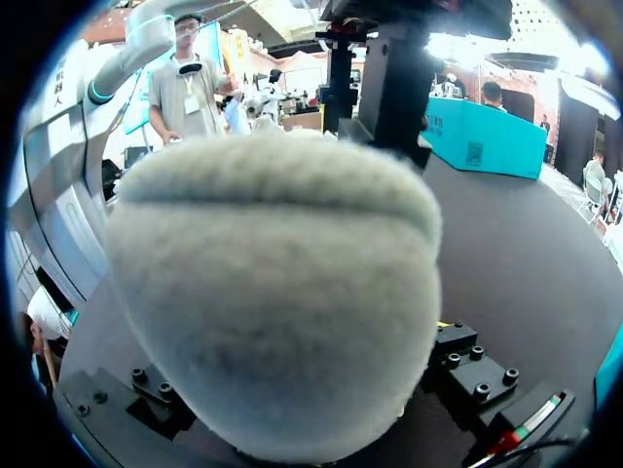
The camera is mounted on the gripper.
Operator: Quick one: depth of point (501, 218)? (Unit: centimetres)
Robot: 19.3 centimetres
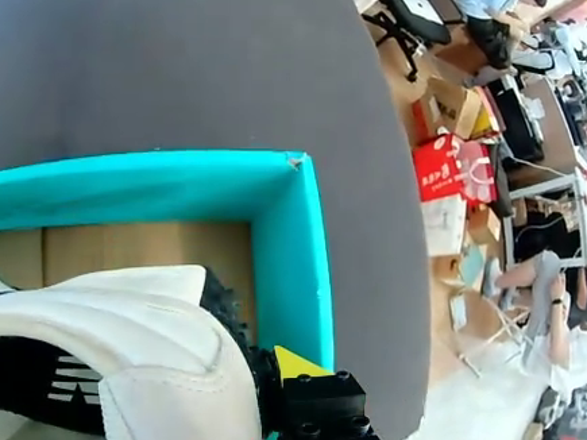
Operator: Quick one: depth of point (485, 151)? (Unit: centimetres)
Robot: 124.2 centimetres
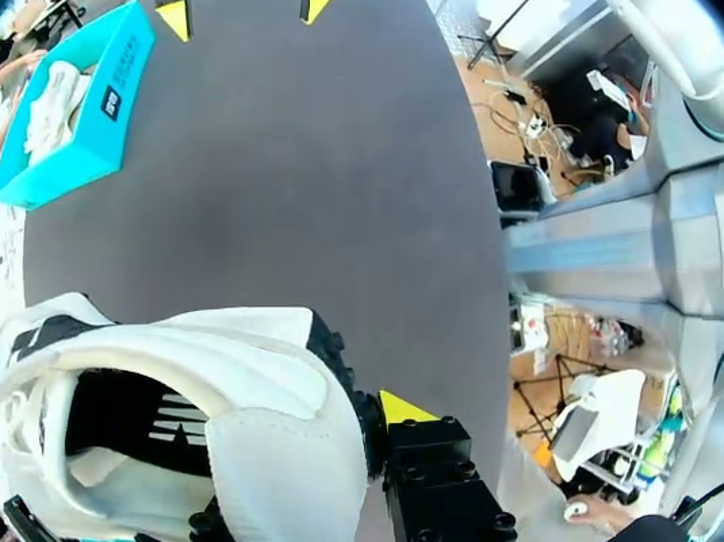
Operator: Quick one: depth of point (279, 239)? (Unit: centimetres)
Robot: 38.8 centimetres
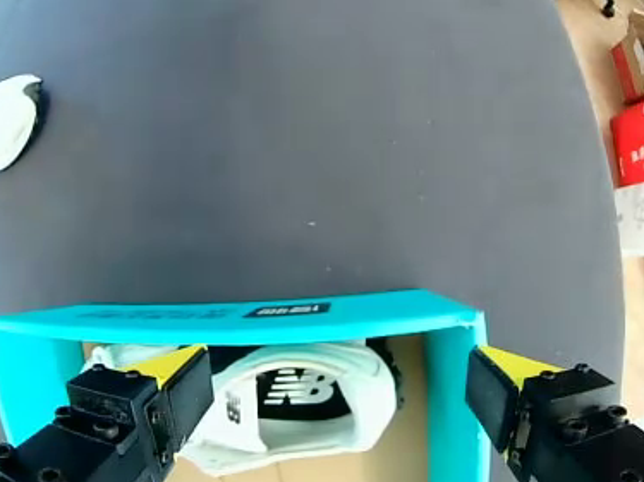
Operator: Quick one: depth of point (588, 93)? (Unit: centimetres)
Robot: 30.8 centimetres
